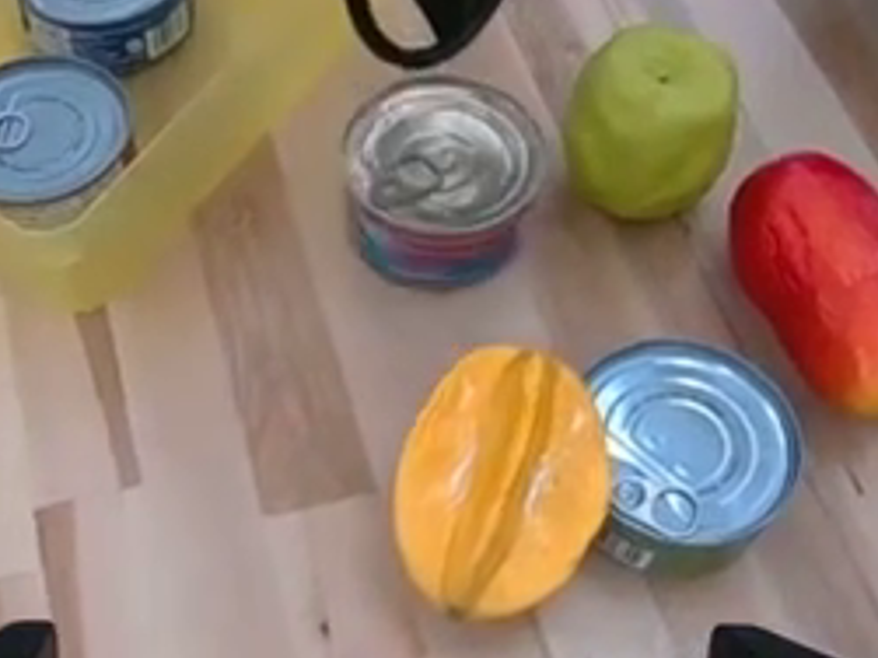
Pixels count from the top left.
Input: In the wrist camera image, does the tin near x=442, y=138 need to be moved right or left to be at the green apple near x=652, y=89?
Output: Right.
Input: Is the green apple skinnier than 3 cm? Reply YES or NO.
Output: NO.
